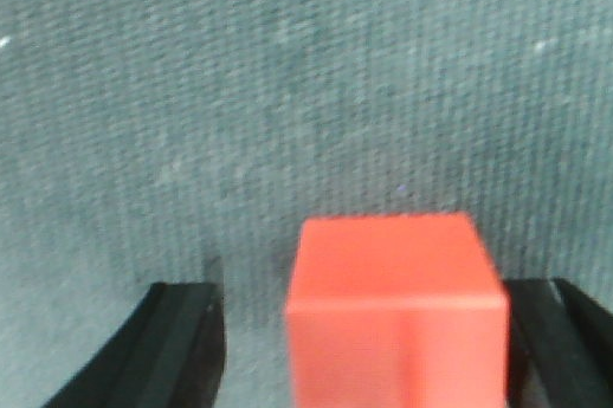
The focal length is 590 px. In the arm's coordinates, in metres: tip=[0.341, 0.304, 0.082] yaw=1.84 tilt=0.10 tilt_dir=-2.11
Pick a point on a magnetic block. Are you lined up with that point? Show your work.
Magnetic block: pixel (394, 329)
Going straight down, the gripper lands at: (353, 307)
Error right in the picture ~ 0.008 m
Error up in the picture ~ 0.011 m (measured parallel to the ground, though from here the point appears below the landing spot)
Picture right, in the arm's axes = (cos(yaw), sin(yaw)) = (cos(1.84), sin(1.84)) = (-0.266, 0.964)
Picture up, in the arm's axes = (-sin(yaw), cos(yaw)) = (-0.964, -0.266)
Move = error right * picture right + error up * picture up = 0.008 * (-0.266, 0.964) + 0.011 * (-0.964, -0.266) = (-0.013, 0.005) m
Goal = tip + move = (0.341, 0.304) + (-0.013, 0.005) = (0.328, 0.309) m
Distance to move = sqrt((-0.013)**2 + 0.005**2) = 0.014 m
Lined up (within 0.02 m)? 0.014 < 0.02, so yes
